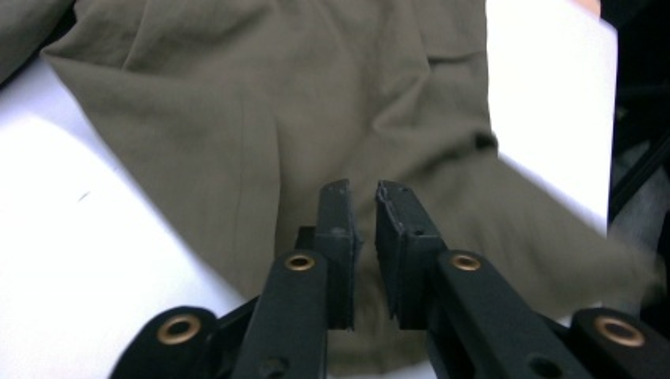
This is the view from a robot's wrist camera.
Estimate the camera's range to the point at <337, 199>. 9.6 cm
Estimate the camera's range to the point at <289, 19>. 23.5 cm
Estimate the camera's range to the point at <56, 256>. 15.3 cm
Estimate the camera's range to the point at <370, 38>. 24.6 cm
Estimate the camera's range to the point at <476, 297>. 6.0 cm
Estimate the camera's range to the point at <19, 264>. 14.9 cm
